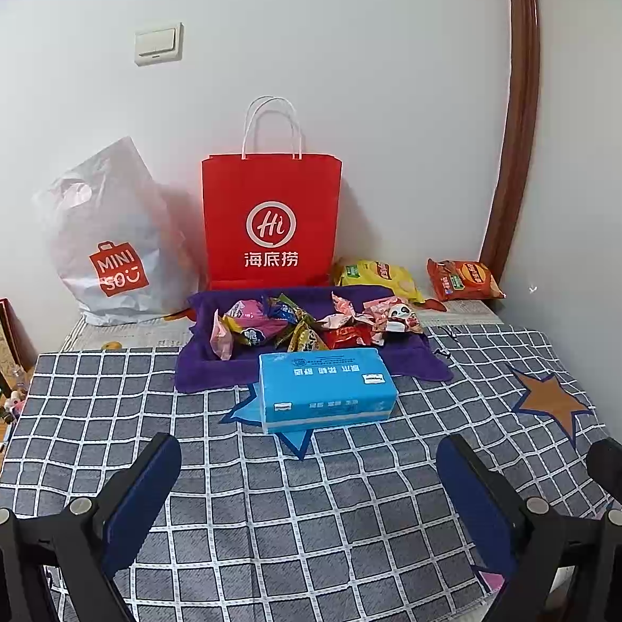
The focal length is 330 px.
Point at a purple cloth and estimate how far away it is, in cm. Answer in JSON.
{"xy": [208, 367], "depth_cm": 41.3}
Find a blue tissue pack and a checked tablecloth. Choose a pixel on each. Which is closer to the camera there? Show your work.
Blue tissue pack: pixel (325, 389), depth ~ 36.5 cm
Checked tablecloth: pixel (261, 508), depth ~ 29.6 cm
Compare the depths: 29.6 < 36.5
Closer: checked tablecloth
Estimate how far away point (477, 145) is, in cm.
59.4
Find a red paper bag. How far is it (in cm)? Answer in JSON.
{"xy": [272, 221], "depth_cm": 52.7}
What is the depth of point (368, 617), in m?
0.212
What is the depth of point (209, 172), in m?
0.453
